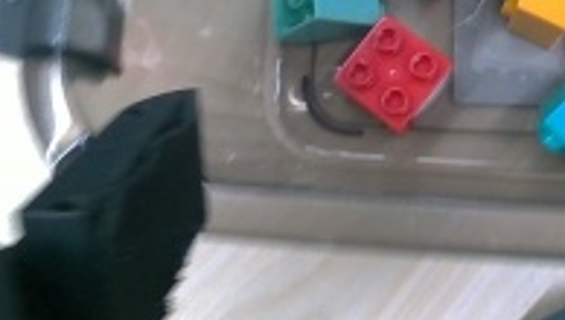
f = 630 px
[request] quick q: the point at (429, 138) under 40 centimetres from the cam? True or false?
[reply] True.
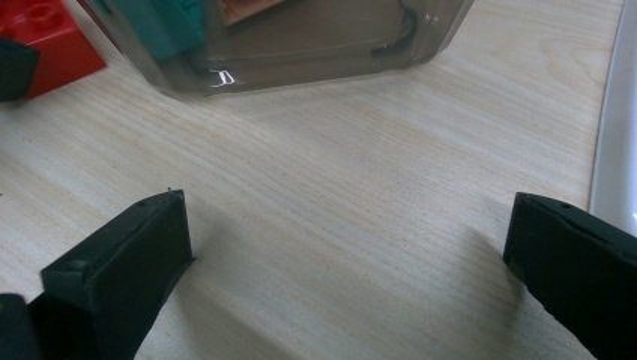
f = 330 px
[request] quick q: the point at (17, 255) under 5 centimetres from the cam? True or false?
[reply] False.
